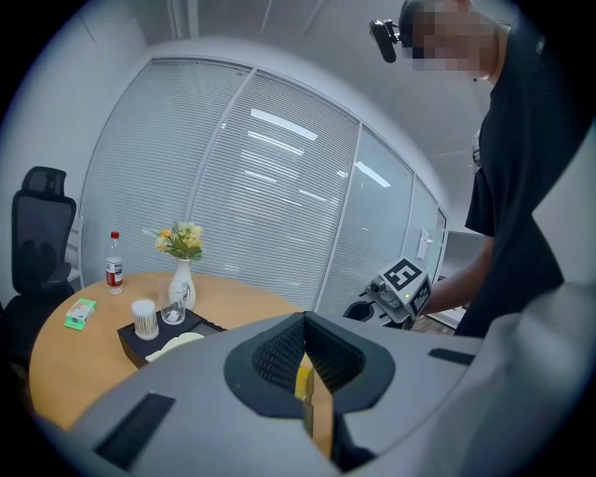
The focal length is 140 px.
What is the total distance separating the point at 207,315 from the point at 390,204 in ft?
5.969

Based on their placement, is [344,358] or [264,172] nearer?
[344,358]

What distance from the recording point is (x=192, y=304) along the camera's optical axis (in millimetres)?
421

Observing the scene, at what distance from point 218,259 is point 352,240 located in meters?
1.113

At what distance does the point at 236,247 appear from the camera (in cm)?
89.9

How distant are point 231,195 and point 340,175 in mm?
884

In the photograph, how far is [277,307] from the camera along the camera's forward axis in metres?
0.673

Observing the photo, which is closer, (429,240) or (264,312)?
(264,312)

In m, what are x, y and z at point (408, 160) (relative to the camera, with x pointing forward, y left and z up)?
(1.507, -1.516, 1.096)

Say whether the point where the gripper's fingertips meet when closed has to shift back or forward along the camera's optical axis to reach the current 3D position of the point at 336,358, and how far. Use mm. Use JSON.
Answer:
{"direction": "back", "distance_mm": 42}

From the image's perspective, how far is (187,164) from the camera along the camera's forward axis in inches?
28.17

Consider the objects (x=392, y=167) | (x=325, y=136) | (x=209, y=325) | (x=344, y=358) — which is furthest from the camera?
(x=392, y=167)

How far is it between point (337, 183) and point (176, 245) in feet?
3.792

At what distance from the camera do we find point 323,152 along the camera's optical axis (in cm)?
104.0

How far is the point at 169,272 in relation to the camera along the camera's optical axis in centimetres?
61.9

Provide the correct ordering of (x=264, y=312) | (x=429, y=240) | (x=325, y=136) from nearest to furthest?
1. (x=264, y=312)
2. (x=325, y=136)
3. (x=429, y=240)

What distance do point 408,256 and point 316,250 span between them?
5.015 ft

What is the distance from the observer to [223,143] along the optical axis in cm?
77.6

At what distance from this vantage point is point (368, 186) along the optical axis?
1250mm

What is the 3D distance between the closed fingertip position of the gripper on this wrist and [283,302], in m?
0.716

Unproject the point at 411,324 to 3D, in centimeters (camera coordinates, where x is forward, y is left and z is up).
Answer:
(18.1, -19.2, -14.7)

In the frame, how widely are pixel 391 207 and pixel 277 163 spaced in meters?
1.319

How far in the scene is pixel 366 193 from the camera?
1248 millimetres

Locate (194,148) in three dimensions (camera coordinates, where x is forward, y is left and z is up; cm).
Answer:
(71.2, 70.2, 60.9)

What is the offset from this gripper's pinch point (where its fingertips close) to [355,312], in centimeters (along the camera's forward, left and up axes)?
(13.2, -10.0, -8.8)

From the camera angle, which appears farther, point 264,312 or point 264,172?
point 264,172

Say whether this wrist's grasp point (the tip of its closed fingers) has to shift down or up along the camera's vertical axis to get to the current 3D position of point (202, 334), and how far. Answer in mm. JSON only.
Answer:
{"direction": "down", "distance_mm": 195}
